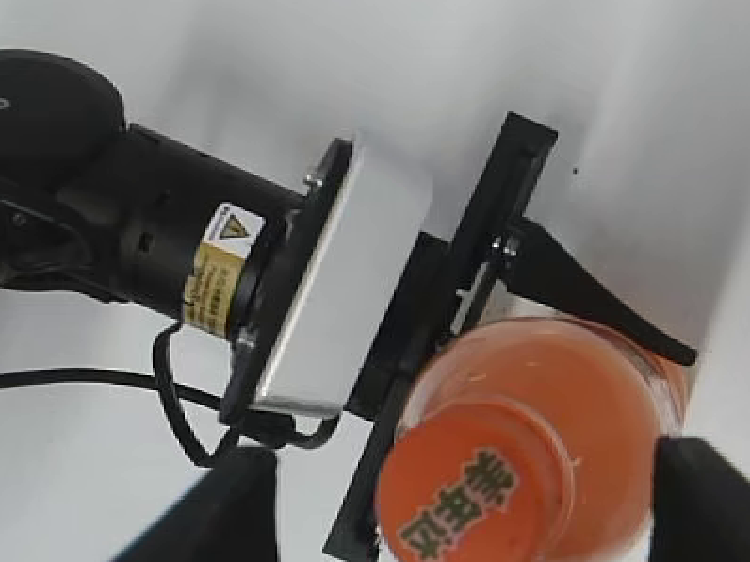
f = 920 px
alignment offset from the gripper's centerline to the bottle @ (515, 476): Right 1.0 cm, down 2.7 cm.
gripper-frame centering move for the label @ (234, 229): Left 8.2 cm, down 3.9 cm.
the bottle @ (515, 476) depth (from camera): 17.8 cm.
